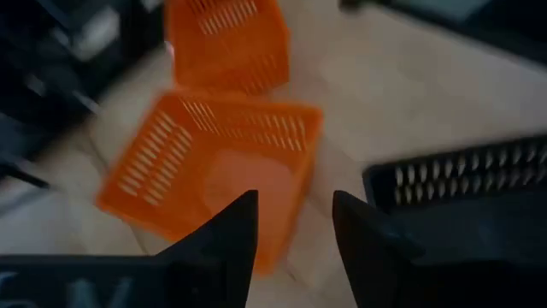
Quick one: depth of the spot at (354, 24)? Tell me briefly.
Maybe 29.7 centimeters.
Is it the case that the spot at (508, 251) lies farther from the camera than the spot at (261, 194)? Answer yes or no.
No
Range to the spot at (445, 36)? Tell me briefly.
Looks like 25.6 centimeters.
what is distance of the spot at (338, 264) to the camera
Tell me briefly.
About 19.3 centimeters from the camera.
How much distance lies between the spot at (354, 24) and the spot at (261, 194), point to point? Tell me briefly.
Somewhere around 21.0 centimeters.
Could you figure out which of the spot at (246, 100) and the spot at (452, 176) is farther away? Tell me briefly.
The spot at (246, 100) is deeper.
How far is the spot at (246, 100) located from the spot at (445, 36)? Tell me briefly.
The distance is about 19.9 centimeters.
